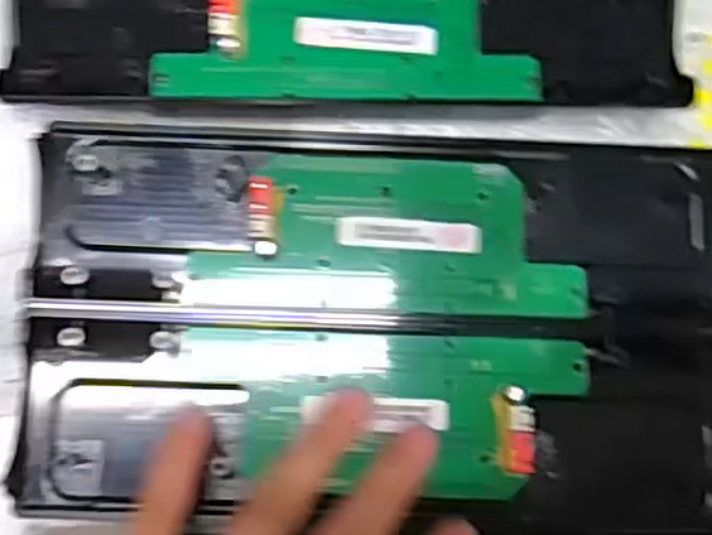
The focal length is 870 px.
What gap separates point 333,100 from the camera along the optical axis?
1.077 ft

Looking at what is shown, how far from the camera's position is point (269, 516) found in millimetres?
257

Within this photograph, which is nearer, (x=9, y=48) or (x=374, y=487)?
(x=374, y=487)

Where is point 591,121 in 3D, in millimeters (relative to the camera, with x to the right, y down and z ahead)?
(88, -55, 335)

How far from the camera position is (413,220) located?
1.019ft

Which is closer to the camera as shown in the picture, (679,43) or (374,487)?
(374,487)

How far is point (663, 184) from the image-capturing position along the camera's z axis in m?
0.33

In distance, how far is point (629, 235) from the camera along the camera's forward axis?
32.8 centimetres

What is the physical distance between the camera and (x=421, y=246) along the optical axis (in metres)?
0.31

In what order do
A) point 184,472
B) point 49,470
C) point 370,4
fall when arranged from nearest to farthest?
point 184,472 → point 49,470 → point 370,4

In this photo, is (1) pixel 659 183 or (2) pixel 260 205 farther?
(1) pixel 659 183

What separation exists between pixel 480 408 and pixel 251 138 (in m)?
0.13

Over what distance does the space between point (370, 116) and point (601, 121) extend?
0.285 feet

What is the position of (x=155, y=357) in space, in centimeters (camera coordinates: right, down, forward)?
(-7.0, 3.2, 30.2)

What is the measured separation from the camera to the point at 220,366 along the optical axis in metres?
0.30

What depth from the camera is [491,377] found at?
0.31 meters

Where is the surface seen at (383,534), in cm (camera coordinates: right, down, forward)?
(0.7, 7.8, 25.8)

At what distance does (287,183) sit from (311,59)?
4.8 centimetres

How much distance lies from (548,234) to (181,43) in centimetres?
15.2

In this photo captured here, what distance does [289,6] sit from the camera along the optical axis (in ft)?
1.04

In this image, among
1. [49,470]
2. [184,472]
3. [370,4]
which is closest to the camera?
[184,472]

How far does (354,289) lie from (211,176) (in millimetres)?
67

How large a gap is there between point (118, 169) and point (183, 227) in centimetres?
3.2
